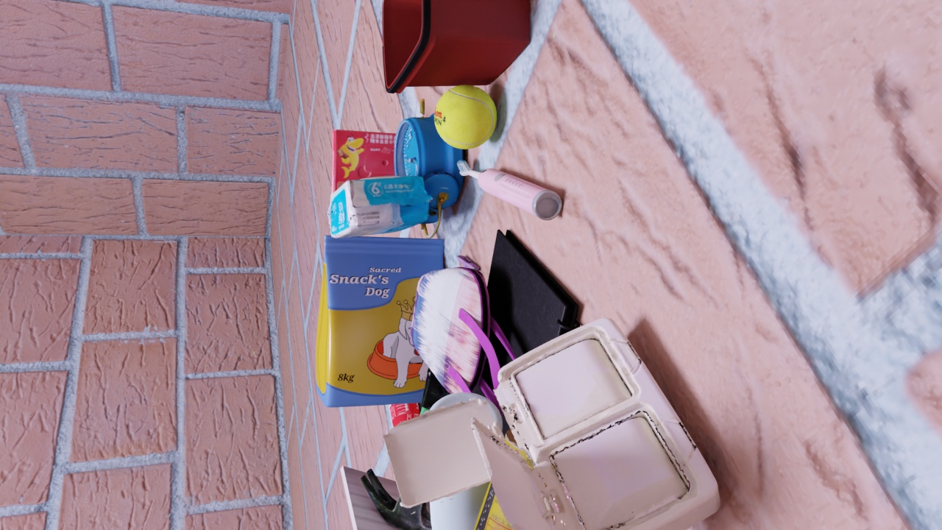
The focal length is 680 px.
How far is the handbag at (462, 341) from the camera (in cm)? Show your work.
Edge pixels: (439, 270), (495, 404)
True size ≈ 14.2 cm
Size in the image = √((495 − 439)² + (404 − 270)²) = 145 px
Distance = focal length × true size ÷ size in the image = 680 × 14.2 ÷ 145 = 66.6 cm
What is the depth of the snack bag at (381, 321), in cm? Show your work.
Edge pixels: (377, 236), (377, 405)
True size ≈ 21.3 cm
Size in the image = 405 − 236 = 169 px
Distance = focal length × true size ÷ size in the image = 680 × 21.3 ÷ 169 = 85.7 cm
